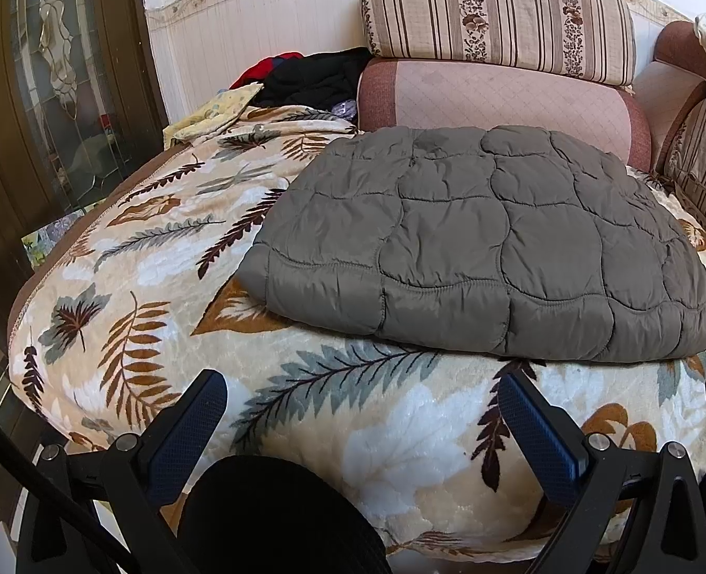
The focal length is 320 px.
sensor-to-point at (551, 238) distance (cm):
23
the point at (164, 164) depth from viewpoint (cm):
69
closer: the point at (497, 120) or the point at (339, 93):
point at (497, 120)
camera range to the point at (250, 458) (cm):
22
